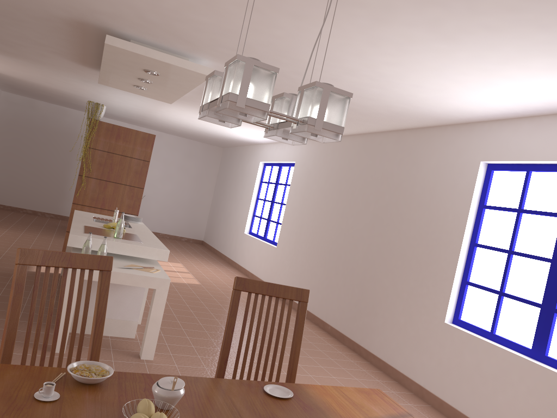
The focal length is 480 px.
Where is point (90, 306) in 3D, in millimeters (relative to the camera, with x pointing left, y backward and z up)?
(1559, -4002, -810)

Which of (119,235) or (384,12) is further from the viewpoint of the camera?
(119,235)

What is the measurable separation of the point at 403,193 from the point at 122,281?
2.97 meters

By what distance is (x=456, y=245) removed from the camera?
13.9 feet

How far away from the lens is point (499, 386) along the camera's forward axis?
3.57 metres

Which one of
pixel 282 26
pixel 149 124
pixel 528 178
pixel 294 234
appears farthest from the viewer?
pixel 149 124

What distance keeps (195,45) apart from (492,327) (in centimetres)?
327

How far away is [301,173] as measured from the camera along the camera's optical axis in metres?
7.55

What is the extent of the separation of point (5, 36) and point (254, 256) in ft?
16.8

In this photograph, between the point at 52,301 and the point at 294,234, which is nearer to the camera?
the point at 52,301

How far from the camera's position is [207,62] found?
4.30 metres

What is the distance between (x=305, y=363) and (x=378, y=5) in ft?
10.6

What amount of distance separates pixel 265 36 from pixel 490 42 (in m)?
1.44

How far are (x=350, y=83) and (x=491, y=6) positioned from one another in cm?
178

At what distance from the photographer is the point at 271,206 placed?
8710 millimetres

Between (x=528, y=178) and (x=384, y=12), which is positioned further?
(x=528, y=178)

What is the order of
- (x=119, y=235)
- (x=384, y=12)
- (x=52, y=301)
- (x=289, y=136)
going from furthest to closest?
1. (x=119, y=235)
2. (x=384, y=12)
3. (x=52, y=301)
4. (x=289, y=136)

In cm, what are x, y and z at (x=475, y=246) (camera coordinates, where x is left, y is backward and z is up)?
(-170, -416, -32)

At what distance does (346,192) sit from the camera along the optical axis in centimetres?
616

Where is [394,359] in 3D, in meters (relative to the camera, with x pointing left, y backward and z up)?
(-1.13, -4.69, -1.46)

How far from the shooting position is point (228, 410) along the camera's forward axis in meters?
1.49

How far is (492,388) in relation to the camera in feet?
11.9

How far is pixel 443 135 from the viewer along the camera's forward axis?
4.69 metres
